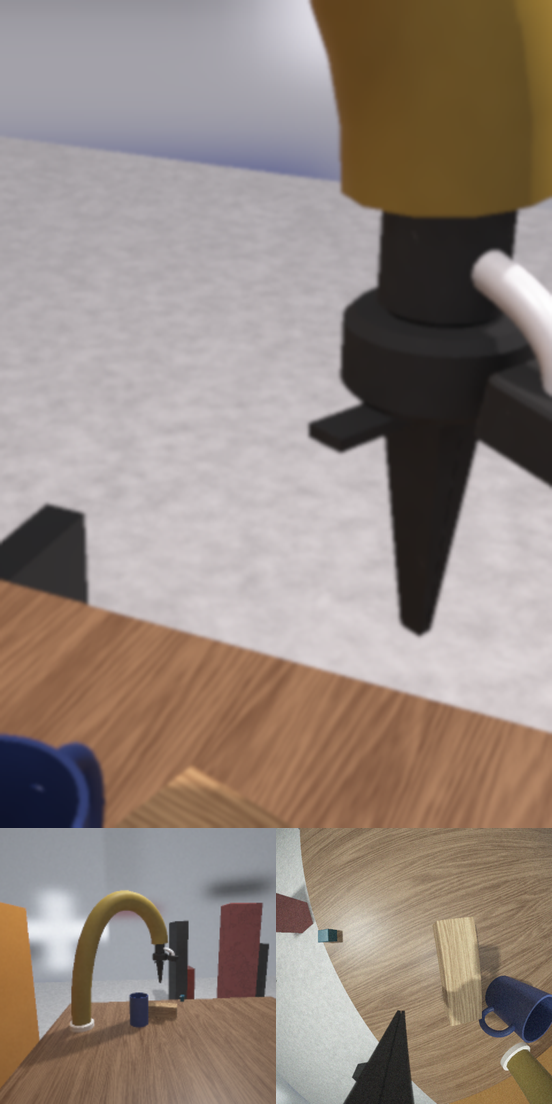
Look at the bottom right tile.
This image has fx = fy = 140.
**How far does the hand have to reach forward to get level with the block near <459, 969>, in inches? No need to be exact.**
3 inches

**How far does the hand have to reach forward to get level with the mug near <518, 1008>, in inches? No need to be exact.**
1 inch

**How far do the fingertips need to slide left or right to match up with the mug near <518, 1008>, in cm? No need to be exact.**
right: 14 centimeters

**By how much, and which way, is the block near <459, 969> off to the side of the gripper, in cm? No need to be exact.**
right: 7 centimeters

